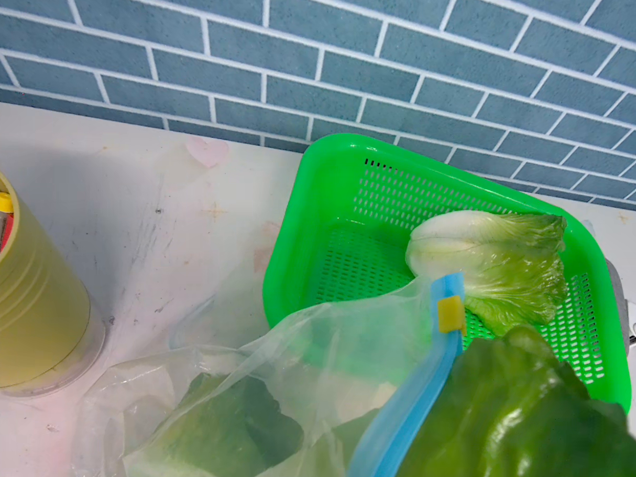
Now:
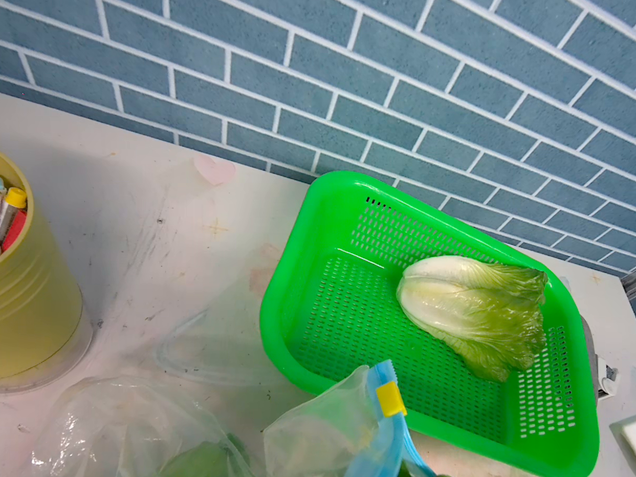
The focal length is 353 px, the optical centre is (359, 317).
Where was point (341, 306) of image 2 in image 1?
[350, 277]
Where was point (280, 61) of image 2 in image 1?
[258, 21]
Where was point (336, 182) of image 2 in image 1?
[331, 147]
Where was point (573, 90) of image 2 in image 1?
[585, 5]
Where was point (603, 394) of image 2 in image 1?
[635, 340]
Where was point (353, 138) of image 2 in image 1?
[346, 97]
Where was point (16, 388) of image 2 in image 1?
[40, 389]
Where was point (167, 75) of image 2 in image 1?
[146, 56]
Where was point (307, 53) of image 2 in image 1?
[286, 8]
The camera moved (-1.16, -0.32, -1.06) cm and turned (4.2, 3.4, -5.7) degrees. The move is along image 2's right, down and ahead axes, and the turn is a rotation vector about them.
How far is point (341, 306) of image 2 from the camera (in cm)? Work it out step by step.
Match in image 1: (350, 277)
Lens distortion: small
Without the rotation = (350, 277) rotated by (-4.2, -3.4, 5.7) degrees = (332, 301)
Parallax in x = 332 - 341 = -9 px, too small to triangulate
Depth ≈ 44.3 cm
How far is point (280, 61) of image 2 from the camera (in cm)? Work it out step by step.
Match in image 1: (258, 21)
Lens distortion: small, but non-square pixels can throw off triangulation
Depth ≈ 39.5 cm
